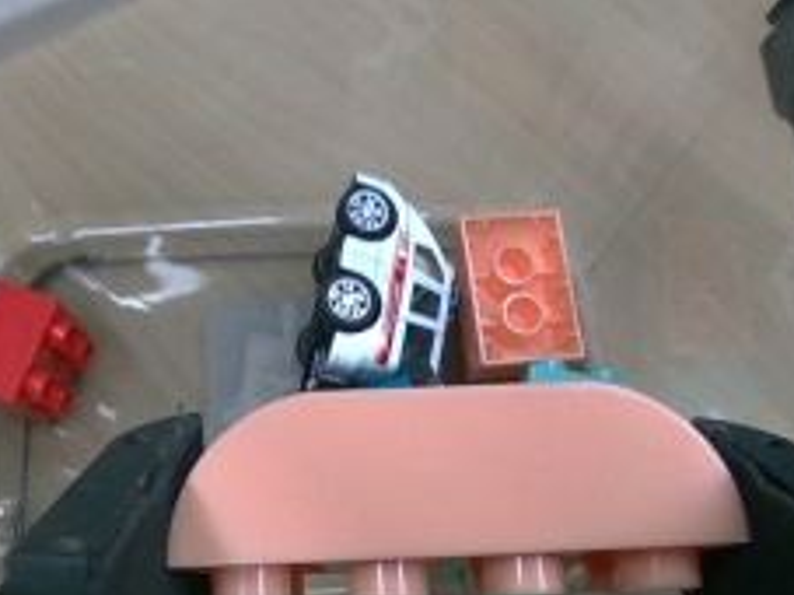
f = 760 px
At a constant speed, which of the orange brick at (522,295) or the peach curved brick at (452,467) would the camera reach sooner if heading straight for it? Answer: The peach curved brick
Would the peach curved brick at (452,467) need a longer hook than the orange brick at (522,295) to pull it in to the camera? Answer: No
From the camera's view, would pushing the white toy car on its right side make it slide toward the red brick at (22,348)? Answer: Yes
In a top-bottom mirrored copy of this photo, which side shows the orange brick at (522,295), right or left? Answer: Right
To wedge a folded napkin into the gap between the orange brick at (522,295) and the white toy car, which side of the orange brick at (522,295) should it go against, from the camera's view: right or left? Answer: Left
